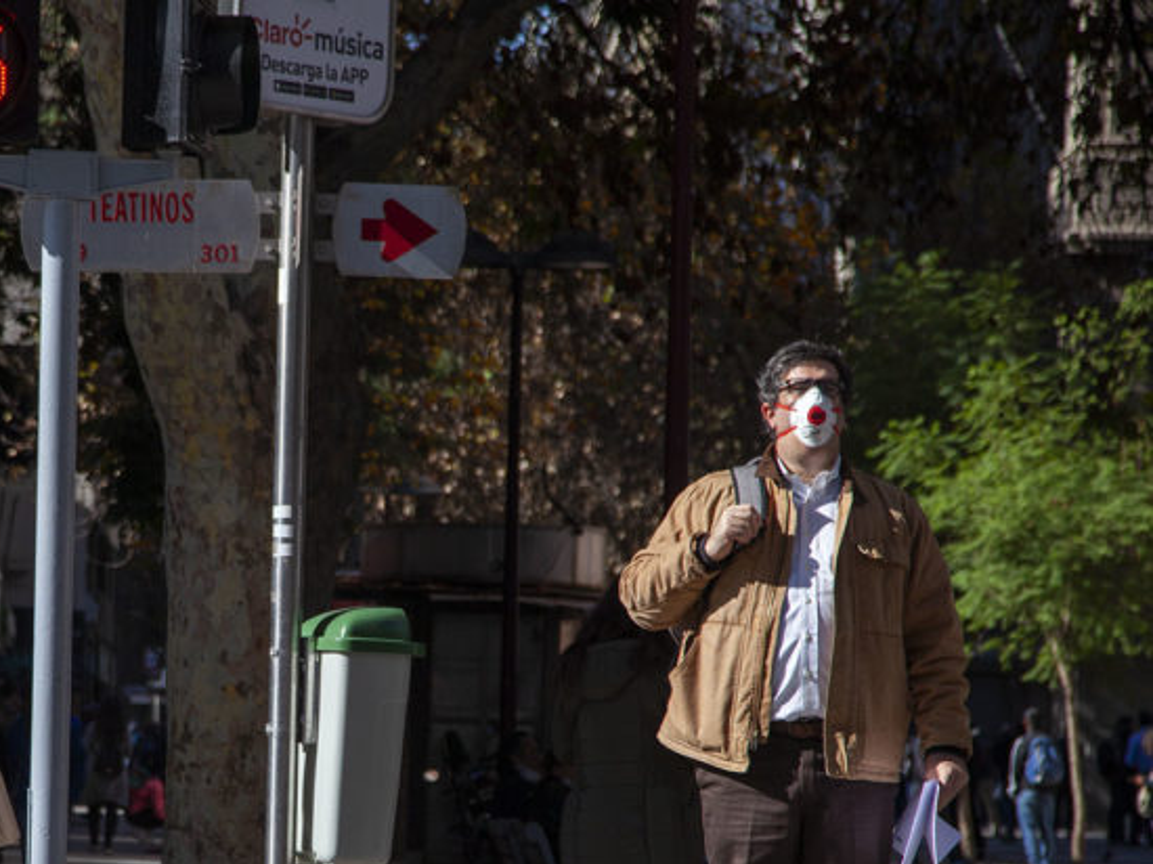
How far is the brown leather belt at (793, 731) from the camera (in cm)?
1385.2
